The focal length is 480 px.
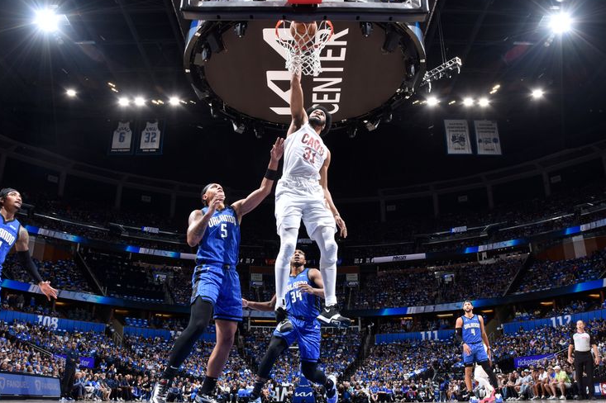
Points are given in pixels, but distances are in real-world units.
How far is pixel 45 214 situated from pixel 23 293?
540 cm

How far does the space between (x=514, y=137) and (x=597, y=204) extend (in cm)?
663

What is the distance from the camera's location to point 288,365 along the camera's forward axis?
26.5m

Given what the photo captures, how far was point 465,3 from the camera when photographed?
18.4 m

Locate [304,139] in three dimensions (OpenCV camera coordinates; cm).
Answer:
(2, -66, 506)

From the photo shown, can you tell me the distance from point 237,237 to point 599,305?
28.1 meters

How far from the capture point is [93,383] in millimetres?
18245

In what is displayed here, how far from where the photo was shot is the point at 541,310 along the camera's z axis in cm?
3169

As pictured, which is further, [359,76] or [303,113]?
[359,76]

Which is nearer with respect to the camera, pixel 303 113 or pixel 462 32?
pixel 303 113

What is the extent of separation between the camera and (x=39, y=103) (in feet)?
86.9

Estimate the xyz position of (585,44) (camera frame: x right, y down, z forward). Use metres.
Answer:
(12.36, -6.89, 20.68)

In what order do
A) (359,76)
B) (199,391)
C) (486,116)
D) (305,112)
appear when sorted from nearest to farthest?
(199,391)
(305,112)
(359,76)
(486,116)

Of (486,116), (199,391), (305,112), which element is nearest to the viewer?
(199,391)

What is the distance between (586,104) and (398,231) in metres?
16.2

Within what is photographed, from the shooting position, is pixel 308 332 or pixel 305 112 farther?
pixel 308 332

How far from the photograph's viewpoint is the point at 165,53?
21.4 m

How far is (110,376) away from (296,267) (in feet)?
57.4

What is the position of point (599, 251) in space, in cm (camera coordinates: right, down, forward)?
(1843, 310, 2952)

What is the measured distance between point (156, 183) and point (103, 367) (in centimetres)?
1819

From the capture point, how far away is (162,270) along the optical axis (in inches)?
1467

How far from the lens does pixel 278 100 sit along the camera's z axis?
41.7 ft

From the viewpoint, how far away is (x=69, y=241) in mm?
32311
